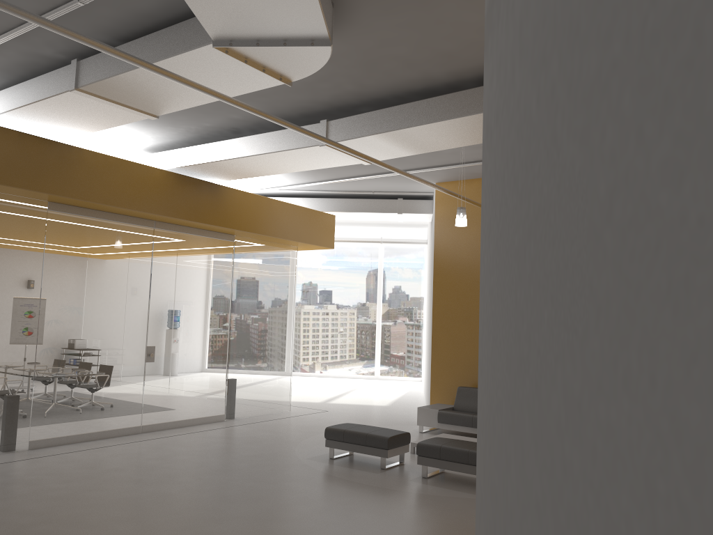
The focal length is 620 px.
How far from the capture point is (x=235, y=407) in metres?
11.0

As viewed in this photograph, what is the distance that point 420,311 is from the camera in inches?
771

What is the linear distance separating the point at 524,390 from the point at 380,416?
10.2 meters

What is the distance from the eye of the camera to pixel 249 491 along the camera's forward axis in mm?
6503

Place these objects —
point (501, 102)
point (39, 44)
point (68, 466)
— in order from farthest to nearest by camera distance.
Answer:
1. point (68, 466)
2. point (39, 44)
3. point (501, 102)

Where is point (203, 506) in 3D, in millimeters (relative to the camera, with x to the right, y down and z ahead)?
(-1466, 2295, 5924)

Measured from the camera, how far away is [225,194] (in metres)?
10.3

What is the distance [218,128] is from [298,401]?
699cm

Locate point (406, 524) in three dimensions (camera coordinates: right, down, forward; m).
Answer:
(0.45, 2.34, 5.61)

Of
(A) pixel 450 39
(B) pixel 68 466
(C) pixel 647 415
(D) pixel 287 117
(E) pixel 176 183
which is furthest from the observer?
(E) pixel 176 183

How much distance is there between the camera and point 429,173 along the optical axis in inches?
436

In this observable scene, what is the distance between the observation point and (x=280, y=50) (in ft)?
17.3

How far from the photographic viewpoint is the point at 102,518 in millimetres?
5482

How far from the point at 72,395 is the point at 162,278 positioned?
221 cm

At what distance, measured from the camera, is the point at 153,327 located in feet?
31.7

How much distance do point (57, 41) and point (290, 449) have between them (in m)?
5.79

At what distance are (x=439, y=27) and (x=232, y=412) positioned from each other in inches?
306

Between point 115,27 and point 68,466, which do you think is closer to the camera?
point 115,27

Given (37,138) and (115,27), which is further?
(37,138)

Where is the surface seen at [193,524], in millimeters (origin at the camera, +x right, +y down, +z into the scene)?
(-1434, 2253, 5421)

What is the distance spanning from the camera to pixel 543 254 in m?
1.84

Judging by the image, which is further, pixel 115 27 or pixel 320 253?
pixel 320 253

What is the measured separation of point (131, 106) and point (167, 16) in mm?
1594
